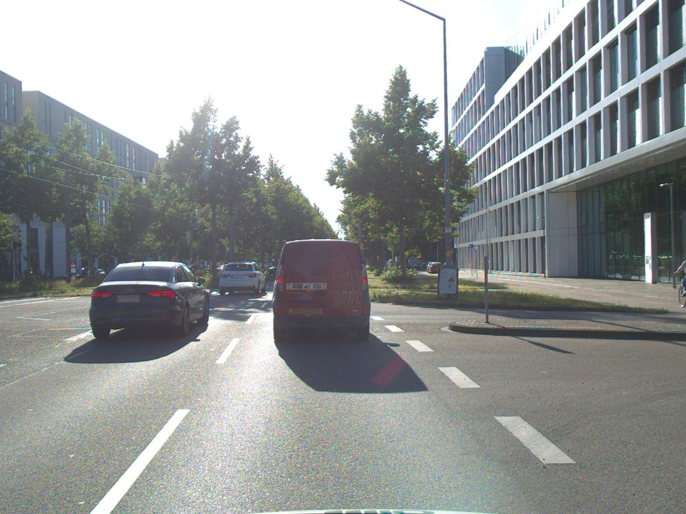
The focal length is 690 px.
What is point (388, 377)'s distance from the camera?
8804 millimetres

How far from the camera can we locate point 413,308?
838 inches

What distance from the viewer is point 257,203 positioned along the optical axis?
49690 millimetres

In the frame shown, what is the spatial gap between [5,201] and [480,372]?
37130mm

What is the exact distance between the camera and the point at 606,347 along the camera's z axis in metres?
11.4

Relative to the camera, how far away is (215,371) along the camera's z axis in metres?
9.32

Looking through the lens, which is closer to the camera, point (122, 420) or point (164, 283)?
point (122, 420)

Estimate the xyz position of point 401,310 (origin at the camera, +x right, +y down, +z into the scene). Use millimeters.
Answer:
(1695, 1504, 20277)

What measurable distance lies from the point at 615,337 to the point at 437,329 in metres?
3.51

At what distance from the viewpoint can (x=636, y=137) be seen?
3719 centimetres

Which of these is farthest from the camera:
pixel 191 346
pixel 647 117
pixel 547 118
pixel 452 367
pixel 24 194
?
pixel 547 118

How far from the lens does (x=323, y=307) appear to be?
11.7 m

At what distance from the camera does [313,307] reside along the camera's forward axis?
38.3 ft

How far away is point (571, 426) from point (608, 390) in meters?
1.85

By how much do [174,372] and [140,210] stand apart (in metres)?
53.6

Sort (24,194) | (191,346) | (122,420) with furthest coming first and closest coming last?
(24,194), (191,346), (122,420)

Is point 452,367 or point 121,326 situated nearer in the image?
point 452,367

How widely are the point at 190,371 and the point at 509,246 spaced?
6156 centimetres

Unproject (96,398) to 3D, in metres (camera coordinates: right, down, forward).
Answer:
(-2.65, 1.45, 7.46)

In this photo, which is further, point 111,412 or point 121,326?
point 121,326

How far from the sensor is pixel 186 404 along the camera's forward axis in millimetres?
7173

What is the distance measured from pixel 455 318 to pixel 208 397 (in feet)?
34.5

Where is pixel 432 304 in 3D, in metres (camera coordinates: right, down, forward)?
(3.07, 1.54, 23.62)
